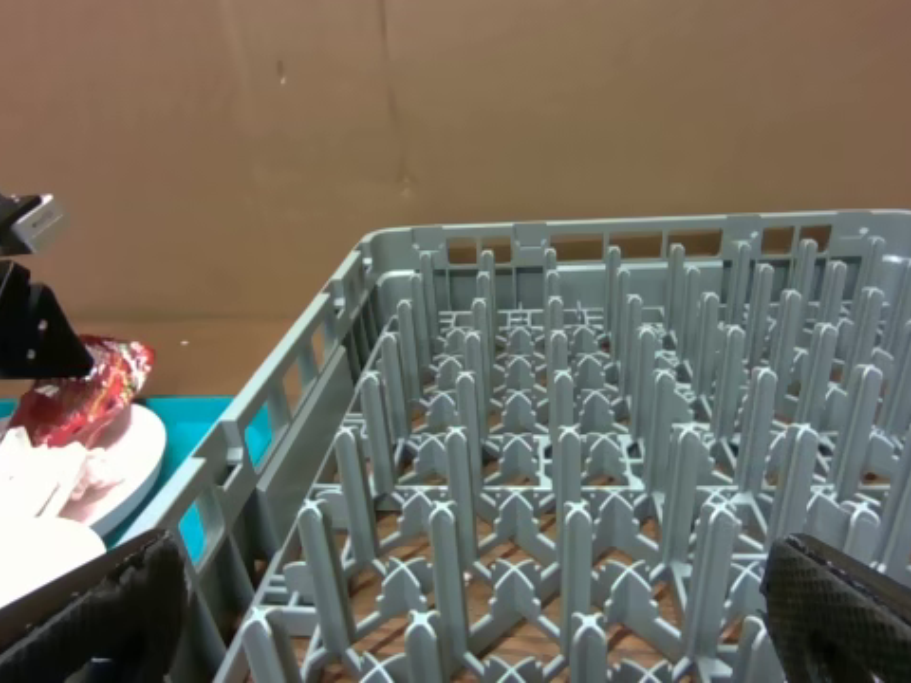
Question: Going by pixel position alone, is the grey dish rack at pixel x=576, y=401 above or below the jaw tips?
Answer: Above

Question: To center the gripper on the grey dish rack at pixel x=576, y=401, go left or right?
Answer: Right

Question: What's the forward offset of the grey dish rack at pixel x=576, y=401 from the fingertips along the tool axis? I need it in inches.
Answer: Approx. 12.9 inches

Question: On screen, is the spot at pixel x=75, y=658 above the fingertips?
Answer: No

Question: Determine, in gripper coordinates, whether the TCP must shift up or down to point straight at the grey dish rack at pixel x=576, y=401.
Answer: Down

